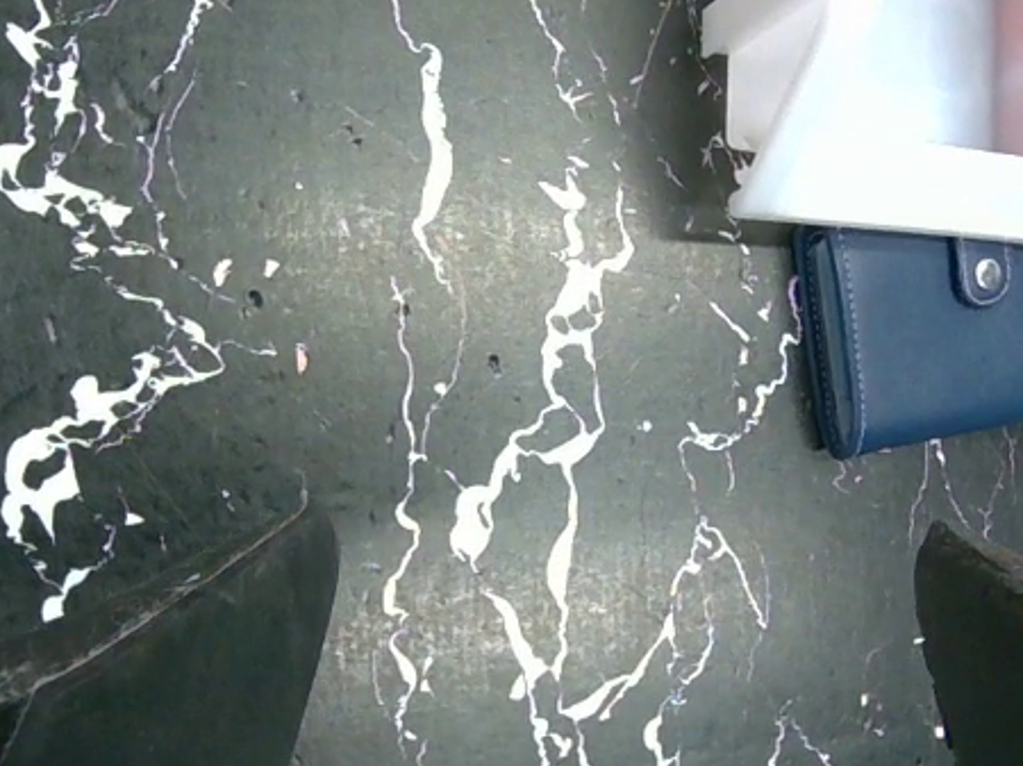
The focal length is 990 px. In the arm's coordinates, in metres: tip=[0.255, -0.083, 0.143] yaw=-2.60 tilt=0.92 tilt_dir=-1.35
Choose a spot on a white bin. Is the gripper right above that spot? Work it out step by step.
White bin: pixel (974, 53)
Where the gripper would land: (443, 466)
Gap right in the picture: about 0.175 m
Gap up in the picture: about 0.133 m
Picture right, in the arm's axes = (cos(yaw), sin(yaw)) = (cos(-2.60), sin(-2.60)) = (-0.857, -0.516)
Picture up, in the arm's axes = (-sin(yaw), cos(yaw)) = (0.516, -0.857)
Move = gap right * picture right + gap up * picture up = 0.175 * (-0.857, -0.516) + 0.133 * (0.516, -0.857) = (-0.081, -0.204) m
New position = tip + move = (0.255, -0.083) + (-0.081, -0.204) = (0.174, -0.287) m
Distance to move = sqrt((-0.081)^2 + (-0.204)^2) = 0.219 m
Lined up (within 0.02 m)? 0.219 >= 0.02, so no
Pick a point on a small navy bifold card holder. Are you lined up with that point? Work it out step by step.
Small navy bifold card holder: pixel (953, 326)
Where the gripper would land: (443, 466)
Gap right in the picture: about 0.153 m
Gap up in the picture: about 0.041 m
Picture right, in the arm's axes = (cos(yaw), sin(yaw)) = (cos(-2.60), sin(-2.60)) = (-0.857, -0.516)
Picture up, in the arm's axes = (-sin(yaw), cos(yaw)) = (0.516, -0.857)
Move = gap right * picture right + gap up * picture up = 0.153 * (-0.857, -0.516) + 0.041 * (0.516, -0.857) = (-0.110, -0.114) m
New position = tip + move = (0.255, -0.083) + (-0.110, -0.114) = (0.145, -0.197) m
Distance to move = sqrt((-0.110)^2 + (-0.114)^2) = 0.158 m
Lined up (within 0.02 m)? 0.158 >= 0.02, so no
